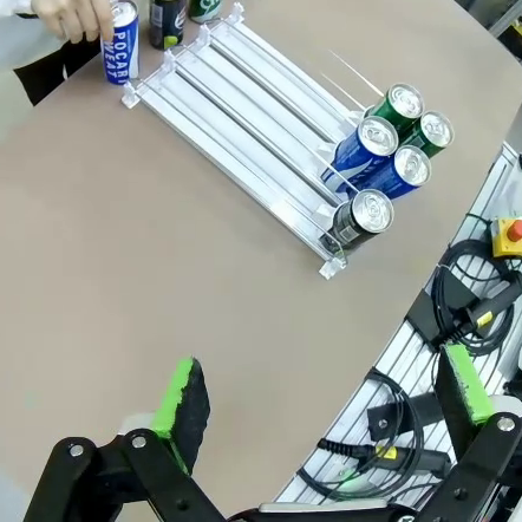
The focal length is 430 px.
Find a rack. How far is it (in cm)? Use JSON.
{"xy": [227, 91], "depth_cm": 58.9}
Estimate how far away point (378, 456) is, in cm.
65.3
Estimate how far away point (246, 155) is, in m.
0.574
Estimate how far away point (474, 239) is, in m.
0.840
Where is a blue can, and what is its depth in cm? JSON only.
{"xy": [369, 147], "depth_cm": 47.4}
